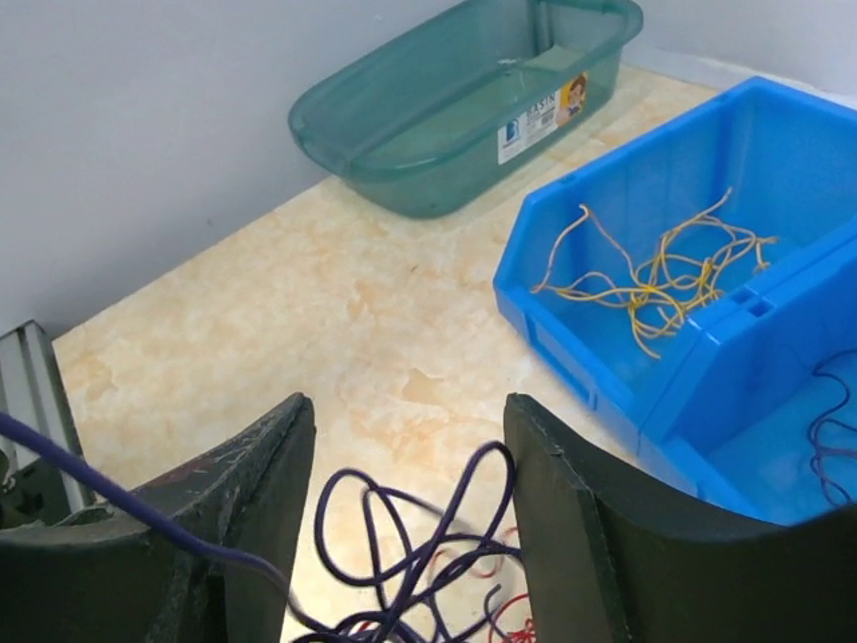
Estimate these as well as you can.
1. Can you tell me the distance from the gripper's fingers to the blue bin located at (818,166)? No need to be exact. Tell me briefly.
About 0.38 meters from the blue bin located at (818,166).
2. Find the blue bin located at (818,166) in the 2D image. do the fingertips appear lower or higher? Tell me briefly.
The fingertips are lower in the 2D image.
